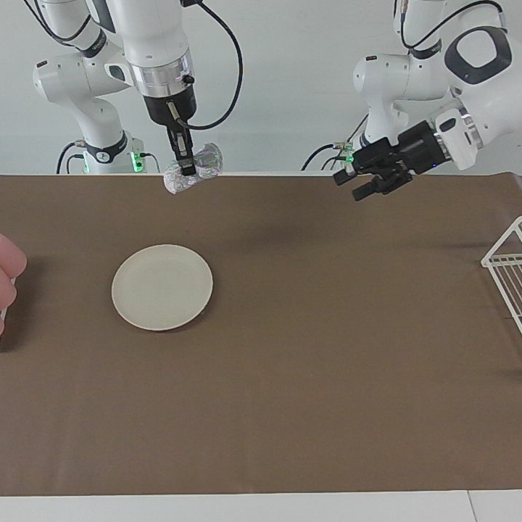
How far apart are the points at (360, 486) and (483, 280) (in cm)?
56.8
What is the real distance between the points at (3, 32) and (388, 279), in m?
1.498
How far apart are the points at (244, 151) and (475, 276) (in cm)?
121.1
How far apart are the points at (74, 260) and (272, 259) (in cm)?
47.8
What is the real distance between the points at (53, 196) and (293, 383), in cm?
79.2
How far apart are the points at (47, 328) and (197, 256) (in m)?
0.364
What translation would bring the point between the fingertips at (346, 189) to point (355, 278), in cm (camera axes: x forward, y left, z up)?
27.7, -8.4, -16.6
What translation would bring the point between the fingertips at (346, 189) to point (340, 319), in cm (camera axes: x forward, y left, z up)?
21.6, -3.5, -25.4
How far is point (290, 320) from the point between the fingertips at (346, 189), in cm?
34.2
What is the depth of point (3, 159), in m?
1.948
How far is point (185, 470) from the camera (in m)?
0.804
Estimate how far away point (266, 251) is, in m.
1.099
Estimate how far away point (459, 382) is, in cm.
90.6
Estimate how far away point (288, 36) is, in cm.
157.5
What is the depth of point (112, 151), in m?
1.280
